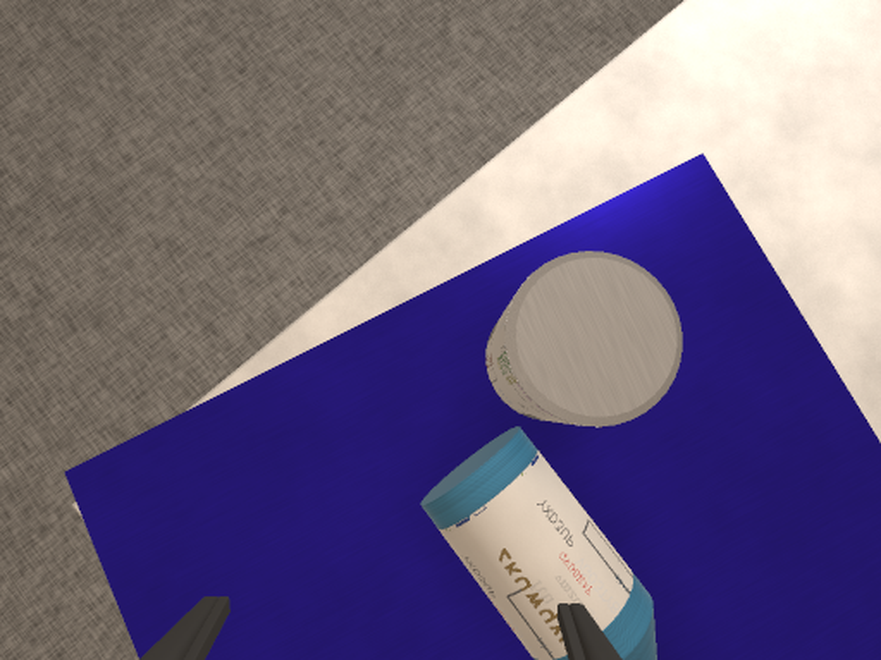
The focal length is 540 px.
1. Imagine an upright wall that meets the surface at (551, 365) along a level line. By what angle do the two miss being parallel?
90 deg.
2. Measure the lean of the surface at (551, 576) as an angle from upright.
89 deg.
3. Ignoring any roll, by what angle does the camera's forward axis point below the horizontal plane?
82 deg.
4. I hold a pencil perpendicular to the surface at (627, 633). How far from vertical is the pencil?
21 deg.
